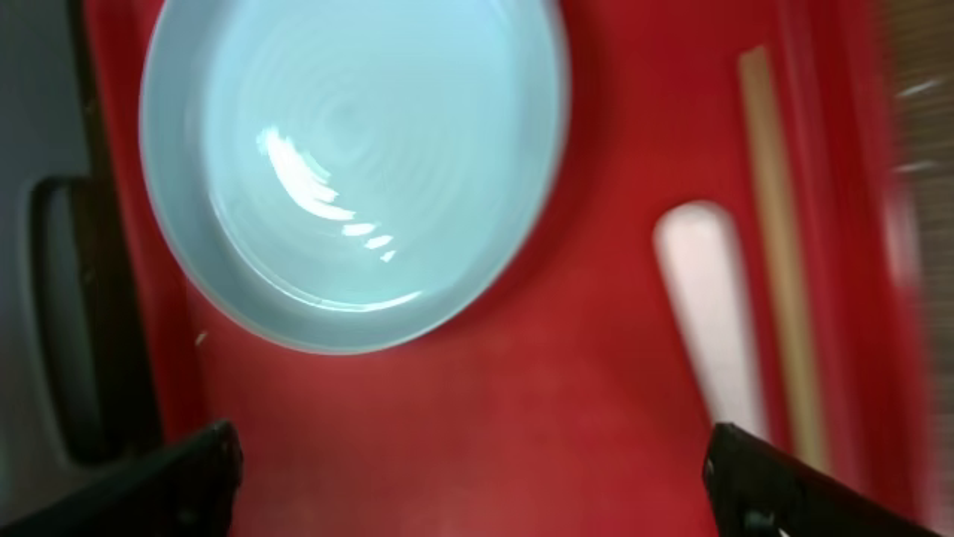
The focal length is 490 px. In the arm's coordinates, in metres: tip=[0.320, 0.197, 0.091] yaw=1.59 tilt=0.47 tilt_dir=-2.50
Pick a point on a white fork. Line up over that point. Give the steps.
White fork: pixel (714, 328)
Where the gripper would land: (545, 343)
Offset right in the image ≈ 0.059 m
Offset up in the image ≈ 0.010 m
Image right, in the arm's axes = (cos(yaw), sin(yaw)) = (cos(1.59), sin(1.59)) = (-0.019, 1.000)
Image up, in the arm's axes = (-sin(yaw), cos(yaw)) = (-1.000, -0.019)
Move = offset right * image right + offset up * image up = 0.059 * (-0.019, 1.000) + 0.010 * (-1.000, -0.019) = (-0.011, 0.059) m
Target = tip + move = (0.320, 0.197) + (-0.011, 0.059) = (0.309, 0.256) m
Length of the move = sqrt((-0.011)^2 + 0.059^2) = 0.060 m
Lined up to begin with (within 0.02 m)? 0.060 >= 0.02, so no
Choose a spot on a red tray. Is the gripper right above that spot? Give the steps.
Red tray: pixel (507, 390)
Where the gripper would land: (545, 343)
Offset right in the image ≈ -0.015 m
Offset up in the image ≈ -0.020 m
Image right, in the arm's axes = (cos(yaw), sin(yaw)) = (cos(1.59), sin(1.59)) = (-0.019, 1.000)
Image up, in the arm's axes = (-sin(yaw), cos(yaw)) = (-1.000, -0.019)
Move = offset right * image right + offset up * image up = -0.015 * (-0.019, 1.000) + (-0.020) * (-1.000, -0.019) = (0.020, -0.015) m
Target = tip + move = (0.320, 0.197) + (0.020, -0.015) = (0.340, 0.182) m
Length of the move = sqrt(0.020^2 + (-0.015)^2) = 0.025 m
Lined up (within 0.02 m)? 0.025 >= 0.02, so no
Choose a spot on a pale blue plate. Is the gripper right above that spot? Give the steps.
Pale blue plate: pixel (355, 166)
Where the gripper would land: (545, 343)
Offset right in the image ≈ -0.082 m
Offset up in the image ≈ 0.072 m
Image right, in the arm's axes = (cos(yaw), sin(yaw)) = (cos(1.59), sin(1.59)) = (-0.019, 1.000)
Image up, in the arm's axes = (-sin(yaw), cos(yaw)) = (-1.000, -0.019)
Move = offset right * image right + offset up * image up = -0.082 * (-0.019, 1.000) + 0.072 * (-1.000, -0.019) = (-0.070, -0.083) m
Target = tip + move = (0.320, 0.197) + (-0.070, -0.083) = (0.250, 0.114) m
Length of the move = sqrt((-0.070)^2 + (-0.083)^2) = 0.109 m
Lined up (within 0.02 m)? 0.109 >= 0.02, so no
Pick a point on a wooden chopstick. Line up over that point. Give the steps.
Wooden chopstick: pixel (783, 240)
Where the gripper would land: (545, 343)
Offset right in the image ≈ 0.081 m
Offset up in the image ≈ 0.040 m
Image right, in the arm's axes = (cos(yaw), sin(yaw)) = (cos(1.59), sin(1.59)) = (-0.019, 1.000)
Image up, in the arm's axes = (-sin(yaw), cos(yaw)) = (-1.000, -0.019)
Move = offset right * image right + offset up * image up = 0.081 * (-0.019, 1.000) + 0.040 * (-1.000, -0.019) = (-0.042, 0.080) m
Target = tip + move = (0.320, 0.197) + (-0.042, 0.080) = (0.278, 0.277) m
Length of the move = sqrt((-0.042)^2 + 0.080^2) = 0.090 m
Lined up to begin with (within 0.02 m)? 0.090 >= 0.02, so no
